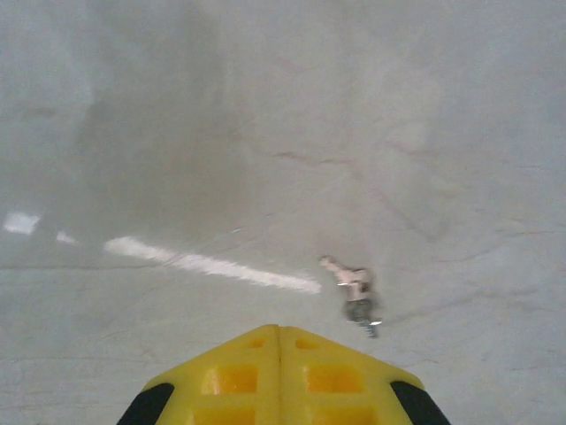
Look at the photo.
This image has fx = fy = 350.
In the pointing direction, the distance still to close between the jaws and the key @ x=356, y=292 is 5.3 cm.
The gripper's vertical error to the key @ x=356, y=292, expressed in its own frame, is 2.5 cm down.
